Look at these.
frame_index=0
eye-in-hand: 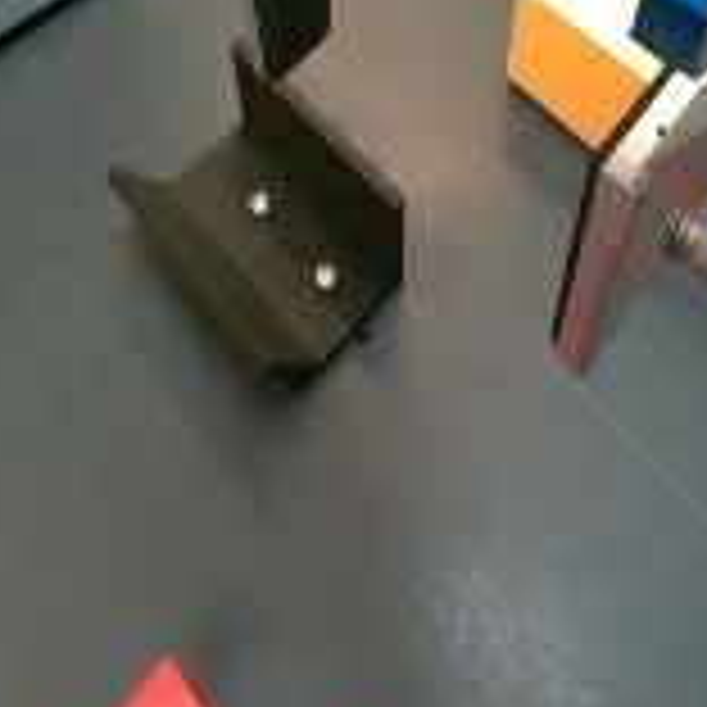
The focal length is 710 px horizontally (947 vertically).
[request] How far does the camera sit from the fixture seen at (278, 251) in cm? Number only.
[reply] 36.2
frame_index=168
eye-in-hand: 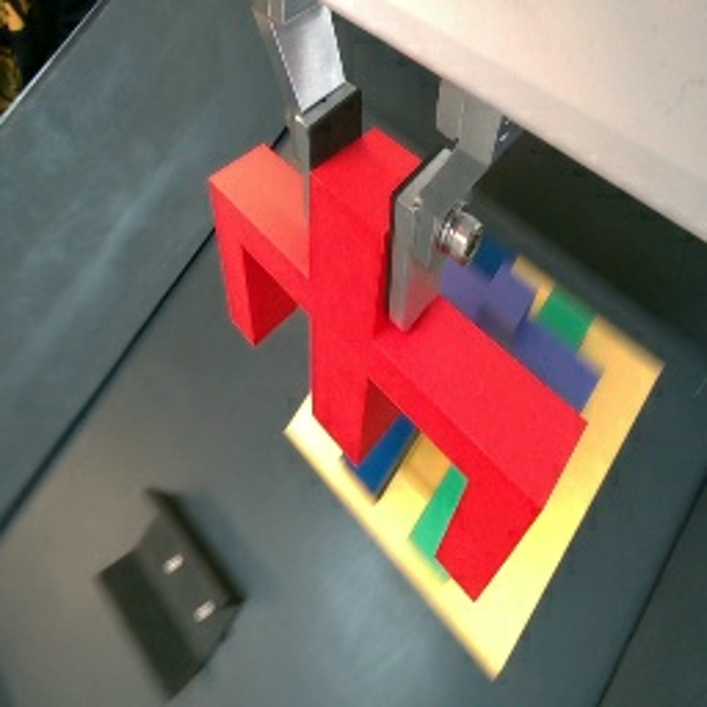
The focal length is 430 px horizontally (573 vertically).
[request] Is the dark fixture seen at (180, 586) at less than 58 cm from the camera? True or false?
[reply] True
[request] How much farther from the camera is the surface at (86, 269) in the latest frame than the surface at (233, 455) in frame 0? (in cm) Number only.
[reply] 17.0
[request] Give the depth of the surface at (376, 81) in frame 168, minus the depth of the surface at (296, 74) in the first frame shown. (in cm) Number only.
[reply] 10.1
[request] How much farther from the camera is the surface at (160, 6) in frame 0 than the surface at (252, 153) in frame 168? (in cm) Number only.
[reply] 25.7
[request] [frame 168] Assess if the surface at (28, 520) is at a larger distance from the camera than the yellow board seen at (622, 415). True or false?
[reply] True
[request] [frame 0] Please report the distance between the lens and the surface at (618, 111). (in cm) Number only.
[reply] 35.8
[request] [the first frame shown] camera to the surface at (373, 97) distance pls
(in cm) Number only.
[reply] 41.2
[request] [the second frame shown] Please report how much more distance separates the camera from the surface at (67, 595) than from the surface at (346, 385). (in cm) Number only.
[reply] 29.0
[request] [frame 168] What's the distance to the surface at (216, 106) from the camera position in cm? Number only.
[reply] 52.9
